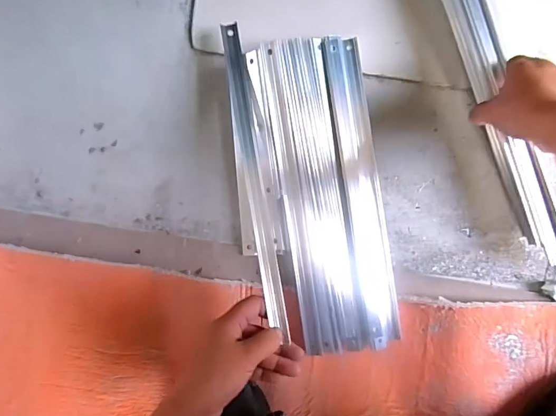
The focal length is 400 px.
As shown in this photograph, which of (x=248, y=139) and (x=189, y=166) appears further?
(x=189, y=166)

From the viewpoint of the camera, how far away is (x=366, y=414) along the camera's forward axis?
1.562ft

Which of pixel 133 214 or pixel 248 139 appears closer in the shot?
pixel 248 139

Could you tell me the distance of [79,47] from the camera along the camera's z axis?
473 mm

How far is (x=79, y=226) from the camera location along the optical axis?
0.49 m

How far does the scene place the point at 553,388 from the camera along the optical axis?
44.9 cm

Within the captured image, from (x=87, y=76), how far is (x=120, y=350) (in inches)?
13.01

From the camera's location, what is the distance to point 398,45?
0.46 metres

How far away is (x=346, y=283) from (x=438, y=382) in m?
0.16

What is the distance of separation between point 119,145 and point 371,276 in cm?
33.8

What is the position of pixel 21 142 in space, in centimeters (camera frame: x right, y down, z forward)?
(-31.8, -8.1, 49.7)

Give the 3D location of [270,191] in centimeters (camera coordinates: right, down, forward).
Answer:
(-0.8, -1.8, 44.5)

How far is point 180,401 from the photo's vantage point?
1.064 feet

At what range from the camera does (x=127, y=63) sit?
47.8cm

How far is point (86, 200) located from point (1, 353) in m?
0.22

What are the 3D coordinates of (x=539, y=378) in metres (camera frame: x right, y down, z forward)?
(0.301, 0.197, 0.460)

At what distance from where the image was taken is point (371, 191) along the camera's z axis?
1.488ft

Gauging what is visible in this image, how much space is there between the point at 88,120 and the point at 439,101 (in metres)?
0.41

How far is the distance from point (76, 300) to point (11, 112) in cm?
24.6

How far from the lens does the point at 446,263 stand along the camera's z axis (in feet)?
1.55
